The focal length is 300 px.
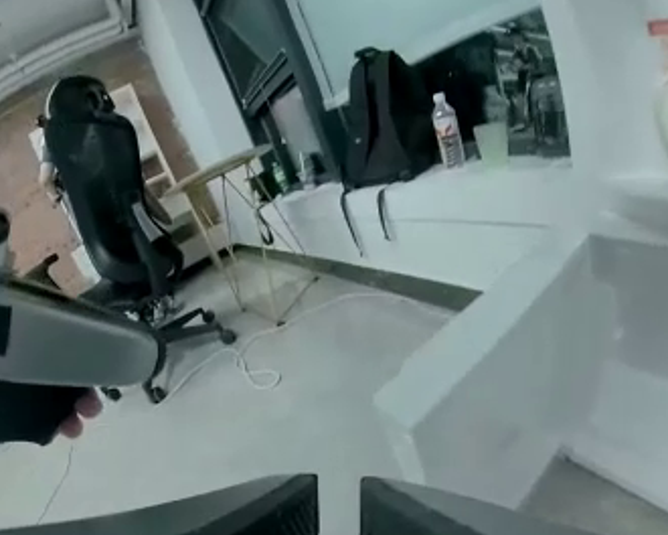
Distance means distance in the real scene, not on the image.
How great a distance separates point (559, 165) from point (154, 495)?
1213 millimetres

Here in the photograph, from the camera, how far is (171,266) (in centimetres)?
113.9

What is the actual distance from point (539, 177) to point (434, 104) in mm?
574

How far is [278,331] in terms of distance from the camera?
1189 mm

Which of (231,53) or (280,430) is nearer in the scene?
(280,430)

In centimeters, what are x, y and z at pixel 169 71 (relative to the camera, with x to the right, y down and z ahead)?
(-136.8, -169.5, 229.2)

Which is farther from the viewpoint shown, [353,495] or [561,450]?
[353,495]

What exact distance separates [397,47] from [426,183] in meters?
0.620

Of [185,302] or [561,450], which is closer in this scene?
[561,450]

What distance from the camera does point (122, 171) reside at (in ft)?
3.497

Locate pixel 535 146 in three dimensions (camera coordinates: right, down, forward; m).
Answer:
(0.469, -0.302, 0.647)

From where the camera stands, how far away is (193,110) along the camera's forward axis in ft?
7.228

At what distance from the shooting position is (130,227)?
1041 millimetres

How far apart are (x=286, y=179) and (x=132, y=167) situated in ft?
3.686

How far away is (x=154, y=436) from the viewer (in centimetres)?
81.9

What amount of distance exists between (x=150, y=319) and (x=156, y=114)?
2.533 meters

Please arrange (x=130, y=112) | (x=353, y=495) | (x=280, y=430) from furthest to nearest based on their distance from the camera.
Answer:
(x=130, y=112), (x=280, y=430), (x=353, y=495)

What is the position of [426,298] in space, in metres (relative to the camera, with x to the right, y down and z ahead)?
(0.307, 0.099, 0.994)

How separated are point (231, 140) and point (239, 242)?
1.079 metres

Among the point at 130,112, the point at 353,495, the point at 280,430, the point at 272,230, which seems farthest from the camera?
the point at 130,112

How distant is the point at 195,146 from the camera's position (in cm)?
268.2

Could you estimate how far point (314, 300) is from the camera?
52.74 inches

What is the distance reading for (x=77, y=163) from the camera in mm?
859
